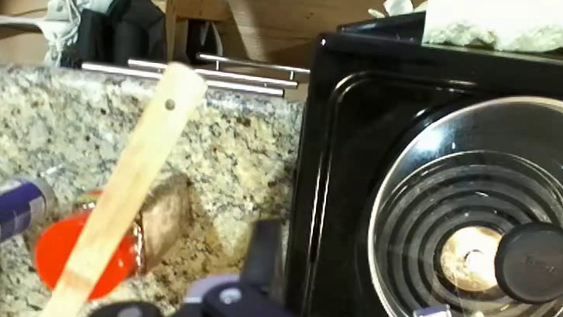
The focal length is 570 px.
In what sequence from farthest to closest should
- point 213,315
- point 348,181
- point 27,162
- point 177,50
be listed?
point 177,50
point 27,162
point 348,181
point 213,315

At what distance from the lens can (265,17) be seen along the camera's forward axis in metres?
1.307

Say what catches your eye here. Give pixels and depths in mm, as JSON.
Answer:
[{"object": "black knob", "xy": [538, 262], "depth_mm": 336}]

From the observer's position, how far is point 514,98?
37.3 centimetres

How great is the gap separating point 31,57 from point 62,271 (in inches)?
24.03

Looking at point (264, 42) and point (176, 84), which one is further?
point (264, 42)

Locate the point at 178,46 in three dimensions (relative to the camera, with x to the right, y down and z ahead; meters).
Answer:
(-0.179, -0.195, 1.032)

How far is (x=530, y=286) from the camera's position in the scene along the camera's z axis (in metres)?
0.338

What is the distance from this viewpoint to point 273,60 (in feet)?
4.339

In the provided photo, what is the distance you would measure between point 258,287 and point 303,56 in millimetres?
1219

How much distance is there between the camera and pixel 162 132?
13.11 inches

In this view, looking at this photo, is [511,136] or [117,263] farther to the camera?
[511,136]

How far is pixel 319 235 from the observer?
0.440 meters

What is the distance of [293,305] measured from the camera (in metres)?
0.448

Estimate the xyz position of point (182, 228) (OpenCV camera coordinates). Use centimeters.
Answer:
(-8.4, 6.0, 49.3)

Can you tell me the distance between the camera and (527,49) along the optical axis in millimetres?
468

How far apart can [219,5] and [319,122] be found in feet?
2.945

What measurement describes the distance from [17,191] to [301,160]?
0.780 feet
